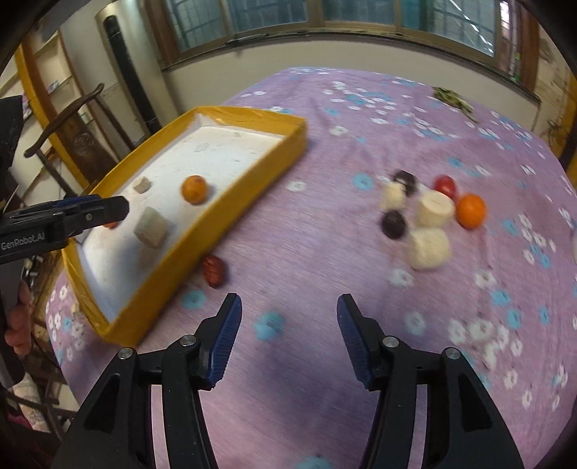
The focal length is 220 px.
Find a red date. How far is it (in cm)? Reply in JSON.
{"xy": [215, 271], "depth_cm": 16.9}
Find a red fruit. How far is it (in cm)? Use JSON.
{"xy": [444, 185], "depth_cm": 17.1}
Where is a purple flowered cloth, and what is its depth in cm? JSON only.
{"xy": [325, 379], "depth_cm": 12.4}
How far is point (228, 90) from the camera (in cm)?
132.6
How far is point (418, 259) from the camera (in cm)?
14.3
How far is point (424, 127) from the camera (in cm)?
27.4
